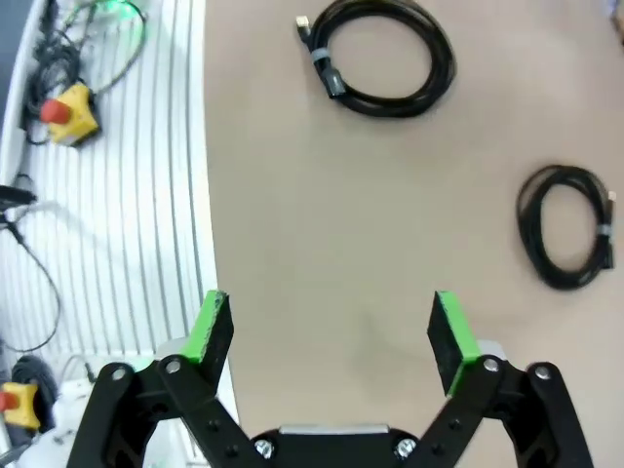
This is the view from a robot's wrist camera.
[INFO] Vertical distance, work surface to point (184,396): 25cm
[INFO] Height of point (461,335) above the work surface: 22cm
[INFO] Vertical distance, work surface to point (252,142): 0cm
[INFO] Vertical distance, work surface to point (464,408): 25cm
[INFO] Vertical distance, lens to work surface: 33cm
